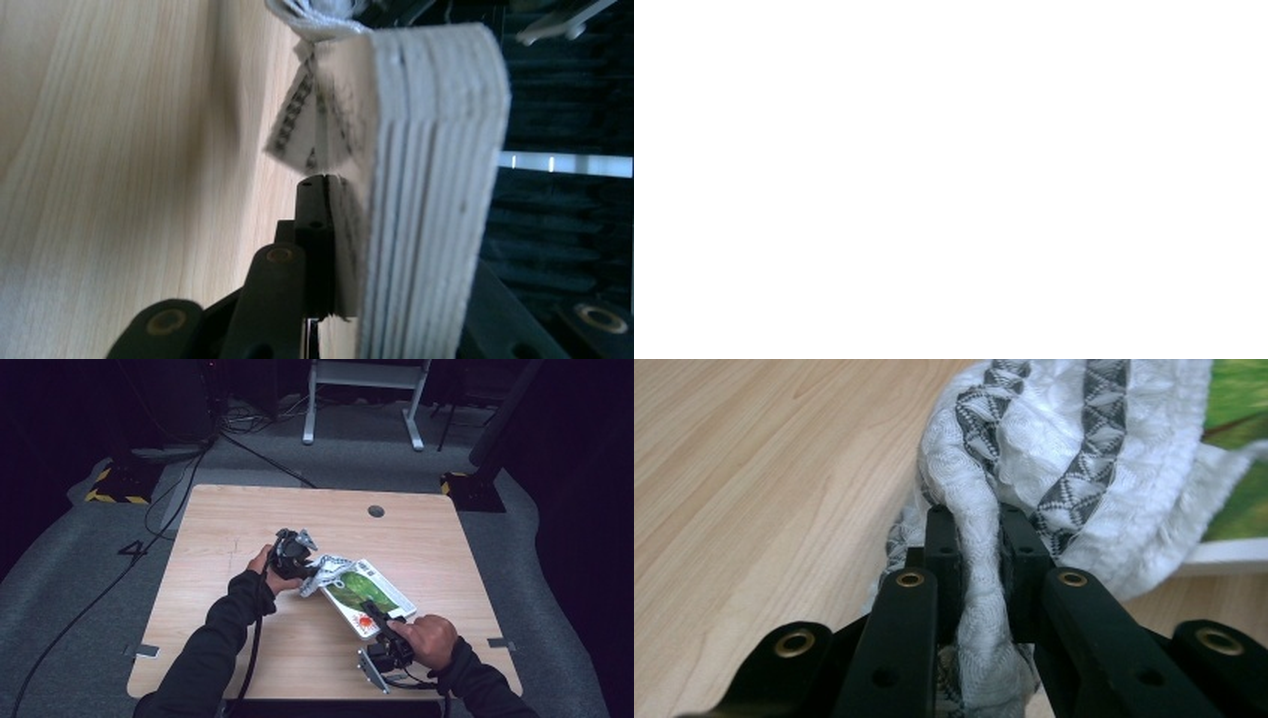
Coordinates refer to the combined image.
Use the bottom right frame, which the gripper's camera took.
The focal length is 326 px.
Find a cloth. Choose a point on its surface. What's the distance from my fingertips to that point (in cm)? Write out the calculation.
Where the fingertips would meet: pixel (980, 545), depth ≈ 11.2 cm
Cloth: pixel (1052, 449), depth ≈ 11.8 cm
Ahead = object depth - fingertip depth = 11.8 - 11.2 = 0.6 cm
Right of the fingertips ≈ 2.7 cm
Down from the fingertips ≈ -3.5 cm
Total distance = √(ahead² + right² + down²) = √(0.6² + 2.7² + (-3.5)²) = 4.5 cm
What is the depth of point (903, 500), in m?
0.206
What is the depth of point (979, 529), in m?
0.099
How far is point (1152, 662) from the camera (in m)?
0.053
